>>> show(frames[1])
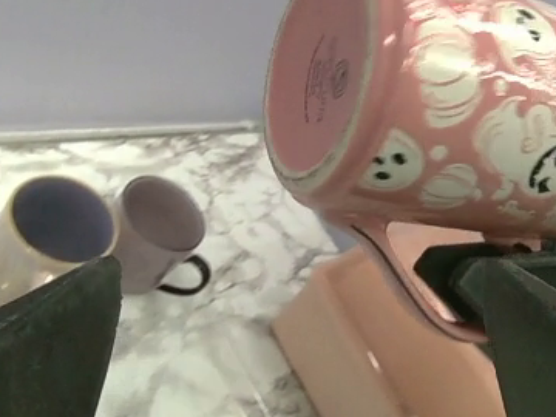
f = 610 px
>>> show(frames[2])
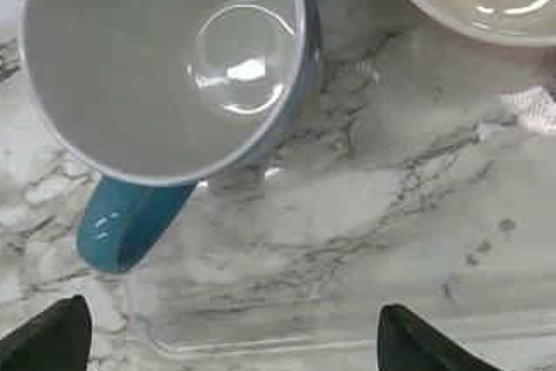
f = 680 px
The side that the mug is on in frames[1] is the left.
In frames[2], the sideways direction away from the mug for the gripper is right.
